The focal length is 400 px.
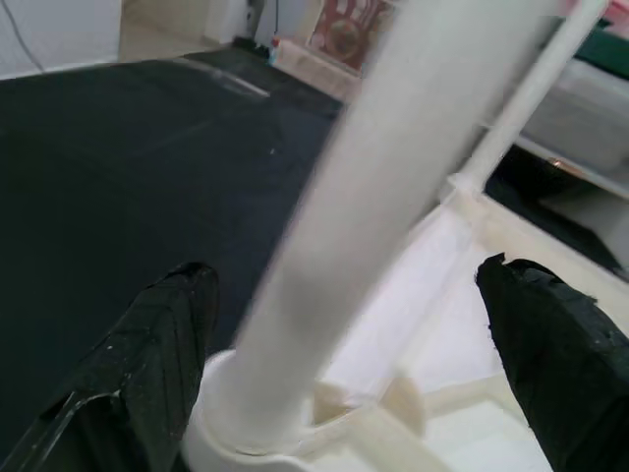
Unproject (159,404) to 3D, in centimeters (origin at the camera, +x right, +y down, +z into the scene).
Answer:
(-2.7, 3.0, 6.8)

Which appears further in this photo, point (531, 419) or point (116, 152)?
point (116, 152)

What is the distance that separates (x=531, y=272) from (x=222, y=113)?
1.633 ft

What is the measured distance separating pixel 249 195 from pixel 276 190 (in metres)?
0.037

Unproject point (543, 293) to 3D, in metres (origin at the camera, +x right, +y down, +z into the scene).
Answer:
(0.044, 0.012, 0.078)

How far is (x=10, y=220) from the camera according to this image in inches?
10.02

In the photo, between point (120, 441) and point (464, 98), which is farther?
point (464, 98)

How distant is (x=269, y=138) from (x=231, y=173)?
12.9 cm

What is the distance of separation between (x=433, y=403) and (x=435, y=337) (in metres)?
0.059

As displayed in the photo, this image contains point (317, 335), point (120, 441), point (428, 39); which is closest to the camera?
point (120, 441)

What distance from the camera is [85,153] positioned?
0.341 meters

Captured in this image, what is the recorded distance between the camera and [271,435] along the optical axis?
0.516 feet

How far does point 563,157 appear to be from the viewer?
660mm

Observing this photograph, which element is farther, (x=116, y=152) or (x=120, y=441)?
(x=116, y=152)

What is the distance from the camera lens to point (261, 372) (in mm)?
140

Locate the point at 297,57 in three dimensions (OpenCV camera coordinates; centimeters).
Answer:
(-5.0, -44.9, 102.7)

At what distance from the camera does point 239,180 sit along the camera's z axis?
407 millimetres

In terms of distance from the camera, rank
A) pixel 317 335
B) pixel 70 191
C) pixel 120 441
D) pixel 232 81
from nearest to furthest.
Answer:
pixel 120 441 → pixel 317 335 → pixel 70 191 → pixel 232 81

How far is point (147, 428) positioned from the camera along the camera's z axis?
0.210ft

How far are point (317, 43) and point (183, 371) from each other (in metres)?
1.084

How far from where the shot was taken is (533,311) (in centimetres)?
7.8

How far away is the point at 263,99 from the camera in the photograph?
633mm

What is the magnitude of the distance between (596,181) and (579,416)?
2.418ft
